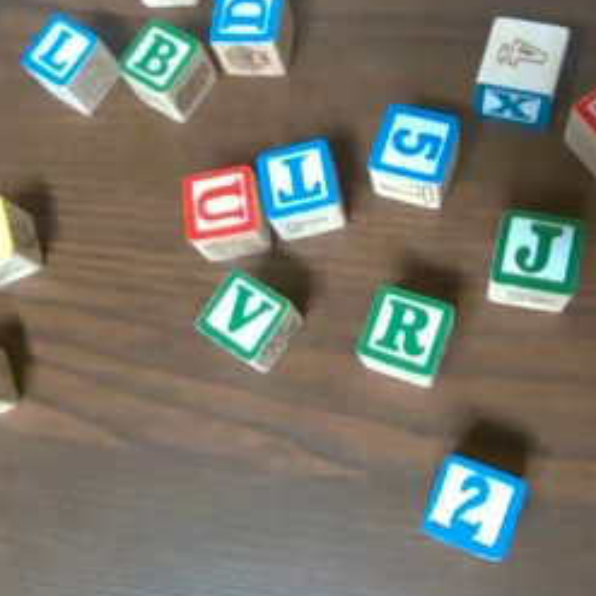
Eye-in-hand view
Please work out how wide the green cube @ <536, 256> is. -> Around 0.030 metres.
